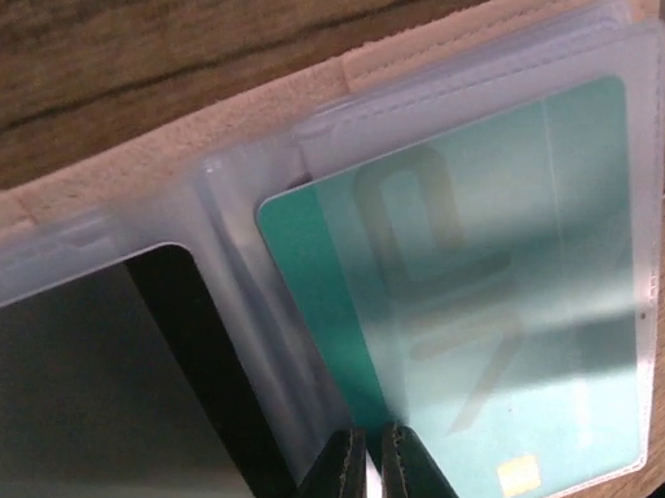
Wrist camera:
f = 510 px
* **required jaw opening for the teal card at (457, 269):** 6.0 centimetres
